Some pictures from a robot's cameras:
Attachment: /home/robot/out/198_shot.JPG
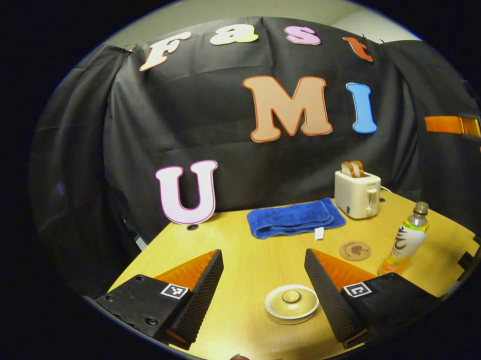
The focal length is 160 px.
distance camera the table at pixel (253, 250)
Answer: ~41.4 cm
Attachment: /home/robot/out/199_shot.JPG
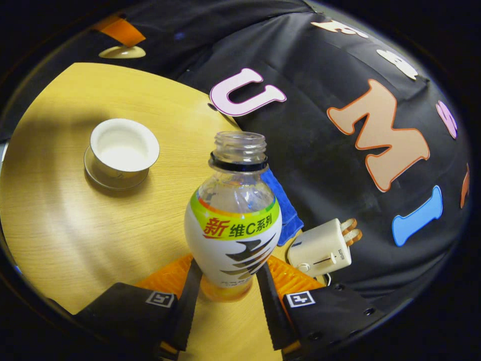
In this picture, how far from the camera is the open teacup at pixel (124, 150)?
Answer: ~17.7 cm
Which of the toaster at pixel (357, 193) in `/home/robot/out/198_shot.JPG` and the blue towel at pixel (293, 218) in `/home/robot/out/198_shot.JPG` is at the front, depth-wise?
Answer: the toaster
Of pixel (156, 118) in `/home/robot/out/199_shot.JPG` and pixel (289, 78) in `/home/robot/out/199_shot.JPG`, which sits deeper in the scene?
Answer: pixel (289, 78) in `/home/robot/out/199_shot.JPG`
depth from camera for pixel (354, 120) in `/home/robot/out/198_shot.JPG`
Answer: ~50.2 cm
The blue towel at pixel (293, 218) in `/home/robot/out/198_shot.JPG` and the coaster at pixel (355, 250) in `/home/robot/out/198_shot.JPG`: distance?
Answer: ~24.2 cm
